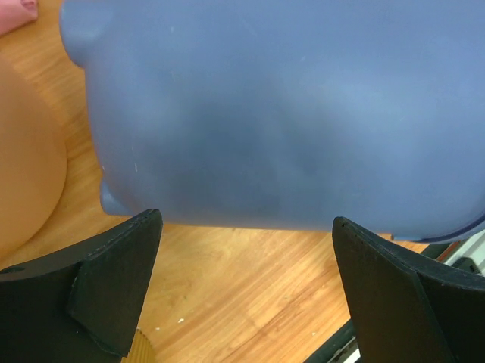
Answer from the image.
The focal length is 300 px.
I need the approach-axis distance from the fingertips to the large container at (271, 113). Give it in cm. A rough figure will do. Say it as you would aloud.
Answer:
seven centimetres
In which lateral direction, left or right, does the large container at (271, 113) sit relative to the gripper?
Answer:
right
